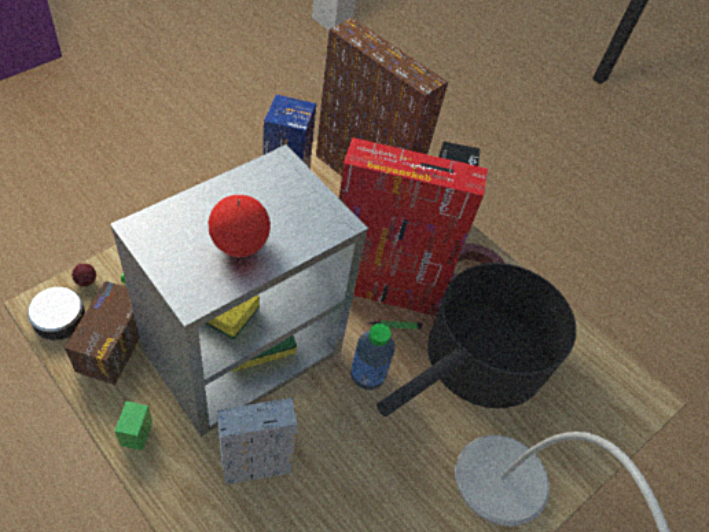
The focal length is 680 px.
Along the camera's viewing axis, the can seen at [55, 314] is 102.8cm out.
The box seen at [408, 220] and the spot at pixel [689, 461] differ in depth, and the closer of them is the box seen at [408, 220].
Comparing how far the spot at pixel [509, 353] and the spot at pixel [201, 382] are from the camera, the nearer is the spot at pixel [201, 382].
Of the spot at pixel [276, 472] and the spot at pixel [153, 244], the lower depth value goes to the spot at pixel [153, 244].
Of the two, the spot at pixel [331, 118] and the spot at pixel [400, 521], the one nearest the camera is the spot at pixel [400, 521].
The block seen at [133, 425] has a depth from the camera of 91.6cm.
